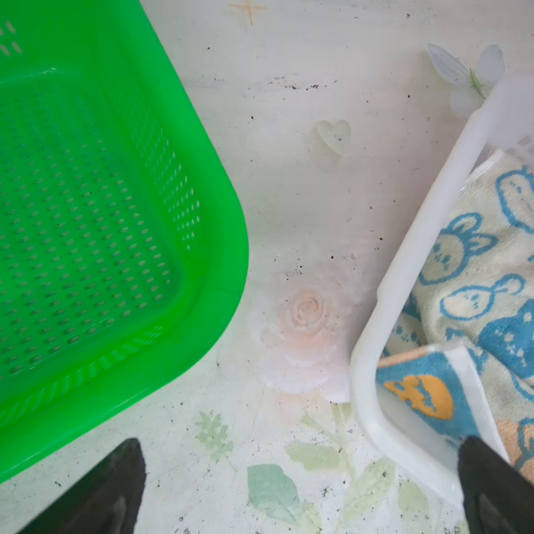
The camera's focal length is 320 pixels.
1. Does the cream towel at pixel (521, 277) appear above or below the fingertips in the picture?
above
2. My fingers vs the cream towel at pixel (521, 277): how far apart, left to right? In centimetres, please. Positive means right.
+16.0
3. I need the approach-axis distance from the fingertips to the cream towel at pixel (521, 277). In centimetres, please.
14.3
